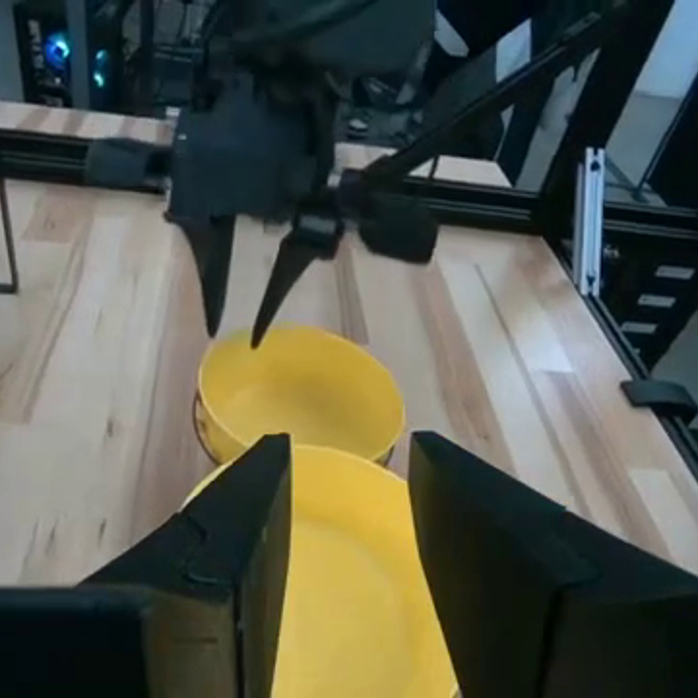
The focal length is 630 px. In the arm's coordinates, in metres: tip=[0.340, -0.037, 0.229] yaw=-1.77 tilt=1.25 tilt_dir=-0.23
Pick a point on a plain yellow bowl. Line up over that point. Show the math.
Plain yellow bowl: at (361, 642)
Going straight down, the gripper lands: below the picture
Error right in the picture: about 0.032 m
Error up in the picture: about 0.058 m
Picture right, in the arm's axes = (cos(yaw), sin(yaw)) = (cos(-1.77), sin(-1.77)) = (-0.198, -0.980)
Picture up, in the arm's axes = (-sin(yaw), cos(yaw)) = (0.980, -0.198)
Move = error right * picture right + error up * picture up = 0.032 * (-0.198, -0.980) + 0.058 * (0.980, -0.198) = (0.051, -0.043) m
New position = tip + move = (0.340, -0.037) + (0.051, -0.043) = (0.391, -0.080) m
Length of the move = sqrt(0.051^2 + (-0.043)^2) = 0.067 m
Lined up already (within 0.02 m)? 0.067 >= 0.02, so no
